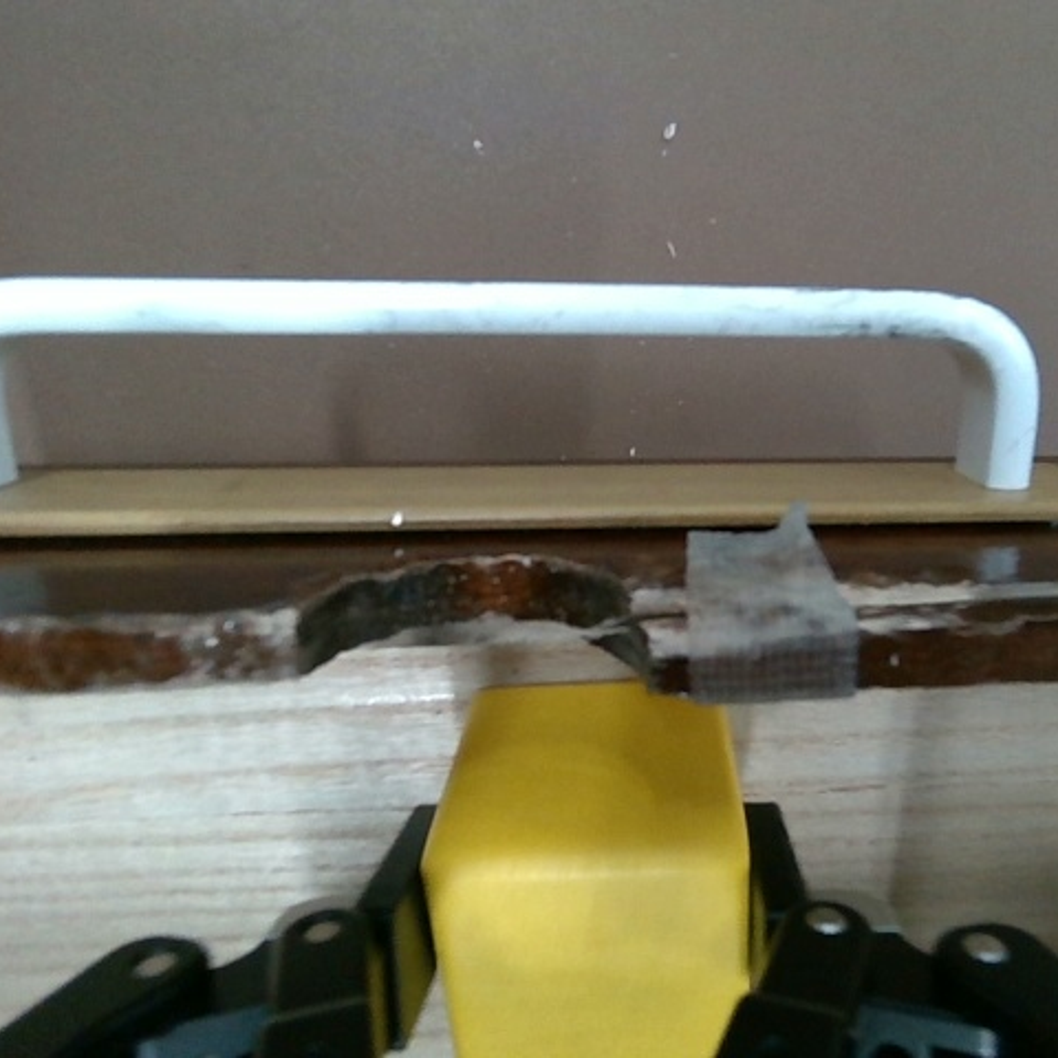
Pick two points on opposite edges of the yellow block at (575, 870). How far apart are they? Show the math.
Physical size ≈ 4.8 cm
Endpoints: (424, 870), (748, 870)
Size in the image = 748 - 424 = 324 px
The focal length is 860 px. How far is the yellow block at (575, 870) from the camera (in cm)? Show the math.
Depth = focal length × physical size / size in the image = 860 × 4.8 / 324 = 12.7 cm
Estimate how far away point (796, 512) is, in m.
0.12
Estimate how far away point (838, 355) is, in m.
0.27
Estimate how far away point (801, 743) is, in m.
0.19
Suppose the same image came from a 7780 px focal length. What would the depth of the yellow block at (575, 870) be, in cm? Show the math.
Depth = focal length × physical size / size in the image = 7780 × 4.8 / 324 = 115.3 cm
